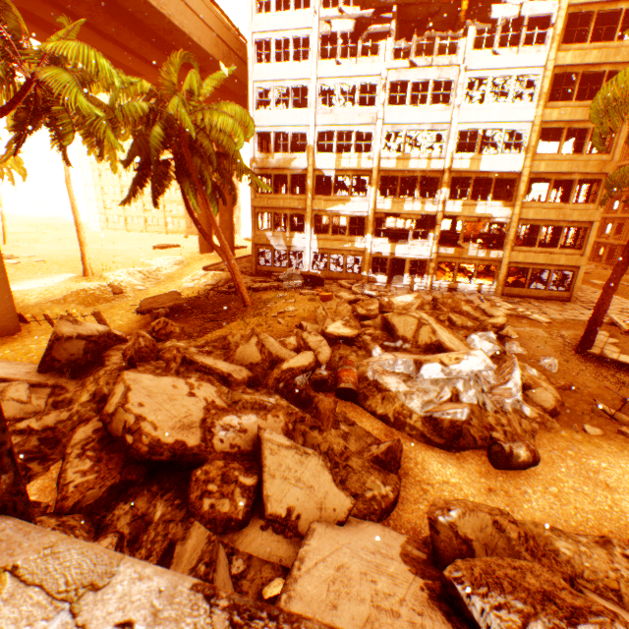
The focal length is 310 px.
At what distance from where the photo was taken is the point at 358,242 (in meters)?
25.3

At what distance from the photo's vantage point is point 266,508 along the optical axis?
14.3 feet

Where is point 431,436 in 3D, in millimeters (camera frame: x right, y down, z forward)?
(2510, 2616, 6723)

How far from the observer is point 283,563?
399 cm

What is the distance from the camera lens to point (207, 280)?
27172mm

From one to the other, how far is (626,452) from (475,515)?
583 cm

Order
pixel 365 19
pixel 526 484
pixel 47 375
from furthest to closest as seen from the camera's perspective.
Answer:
1. pixel 365 19
2. pixel 47 375
3. pixel 526 484

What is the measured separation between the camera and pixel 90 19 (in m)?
19.7

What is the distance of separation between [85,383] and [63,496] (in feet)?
9.97

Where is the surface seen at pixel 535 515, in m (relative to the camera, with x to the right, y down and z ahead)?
(3.90, 3.55, 5.56)

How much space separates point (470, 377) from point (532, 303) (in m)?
18.3

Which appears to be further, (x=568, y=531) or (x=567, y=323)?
(x=567, y=323)

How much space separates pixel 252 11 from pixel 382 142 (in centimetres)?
1319

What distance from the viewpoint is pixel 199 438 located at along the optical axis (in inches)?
198

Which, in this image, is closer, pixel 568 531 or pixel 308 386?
pixel 568 531

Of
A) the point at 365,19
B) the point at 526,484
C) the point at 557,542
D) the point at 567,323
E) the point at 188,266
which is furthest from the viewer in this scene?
the point at 188,266

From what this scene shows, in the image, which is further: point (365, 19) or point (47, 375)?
point (365, 19)

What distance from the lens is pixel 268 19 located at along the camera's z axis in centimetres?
2247

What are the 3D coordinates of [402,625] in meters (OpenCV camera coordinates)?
(0.75, 2.64, 2.67)

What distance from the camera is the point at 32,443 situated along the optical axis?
5.15m

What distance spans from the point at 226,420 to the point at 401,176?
22994 millimetres

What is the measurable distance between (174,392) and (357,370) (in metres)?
4.33

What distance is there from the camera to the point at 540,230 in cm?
2216
